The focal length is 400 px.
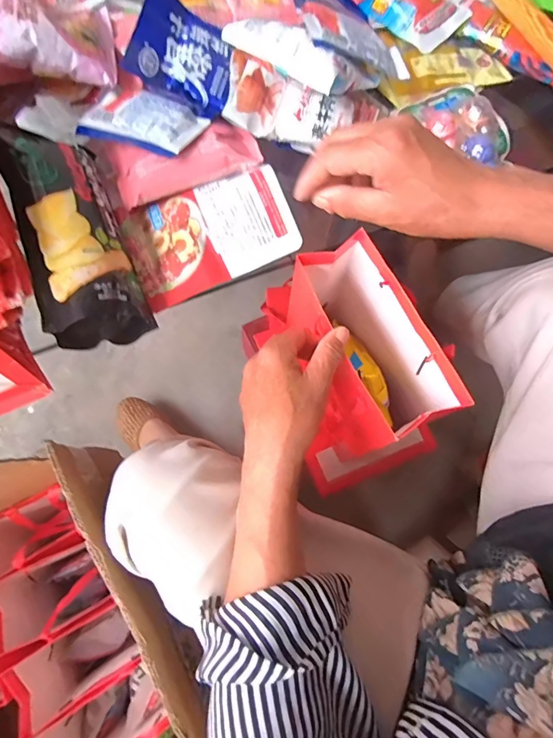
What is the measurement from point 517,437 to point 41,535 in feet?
1.896

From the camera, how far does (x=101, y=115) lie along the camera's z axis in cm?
38.4

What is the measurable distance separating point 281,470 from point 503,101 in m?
0.517

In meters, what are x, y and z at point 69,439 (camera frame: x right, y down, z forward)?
(-0.397, 0.136, 0.773)

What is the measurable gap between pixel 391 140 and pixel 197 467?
26.7 centimetres

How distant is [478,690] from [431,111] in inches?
20.19

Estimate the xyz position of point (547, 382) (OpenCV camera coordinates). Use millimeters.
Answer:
(281, 14, 417)

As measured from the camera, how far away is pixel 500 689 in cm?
23.7

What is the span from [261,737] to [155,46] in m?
0.550

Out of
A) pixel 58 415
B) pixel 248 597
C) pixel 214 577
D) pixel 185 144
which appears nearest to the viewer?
pixel 248 597

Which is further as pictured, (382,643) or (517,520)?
(517,520)

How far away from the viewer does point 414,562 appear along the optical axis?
39.5cm

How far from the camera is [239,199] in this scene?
0.357m

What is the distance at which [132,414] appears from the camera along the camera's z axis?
746 mm

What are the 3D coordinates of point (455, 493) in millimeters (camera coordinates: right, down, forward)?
(342, 239, 769)

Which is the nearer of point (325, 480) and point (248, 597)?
point (248, 597)

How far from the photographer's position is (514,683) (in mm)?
235

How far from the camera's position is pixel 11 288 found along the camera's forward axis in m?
0.291

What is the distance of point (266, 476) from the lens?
0.281m

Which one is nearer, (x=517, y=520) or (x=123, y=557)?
(x=123, y=557)

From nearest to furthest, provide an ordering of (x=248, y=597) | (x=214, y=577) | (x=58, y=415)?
1. (x=248, y=597)
2. (x=214, y=577)
3. (x=58, y=415)

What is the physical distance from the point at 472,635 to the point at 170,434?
0.578 metres

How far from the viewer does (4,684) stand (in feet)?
1.441
